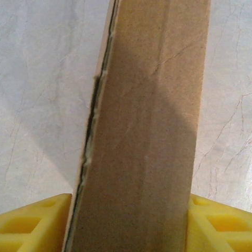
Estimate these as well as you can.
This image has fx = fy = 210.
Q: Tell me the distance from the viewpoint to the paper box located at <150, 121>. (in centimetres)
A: ~7.2 centimetres
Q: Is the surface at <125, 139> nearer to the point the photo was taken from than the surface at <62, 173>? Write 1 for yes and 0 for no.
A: 1
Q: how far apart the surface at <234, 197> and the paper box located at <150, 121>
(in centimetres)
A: ~17.7 centimetres
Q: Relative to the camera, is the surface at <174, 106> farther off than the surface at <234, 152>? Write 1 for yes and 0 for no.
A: 0
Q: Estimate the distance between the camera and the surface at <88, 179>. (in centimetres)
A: ~6.5 centimetres
